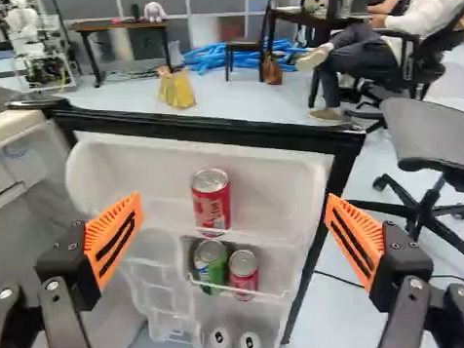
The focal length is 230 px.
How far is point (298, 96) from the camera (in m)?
2.498
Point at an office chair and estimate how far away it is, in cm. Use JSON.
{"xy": [458, 151], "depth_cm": 70.7}
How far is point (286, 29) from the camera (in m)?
3.753
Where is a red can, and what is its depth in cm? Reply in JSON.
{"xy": [210, 199], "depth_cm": 33.0}
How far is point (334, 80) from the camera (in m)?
1.839
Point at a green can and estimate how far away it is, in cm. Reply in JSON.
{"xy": [210, 266], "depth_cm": 43.3}
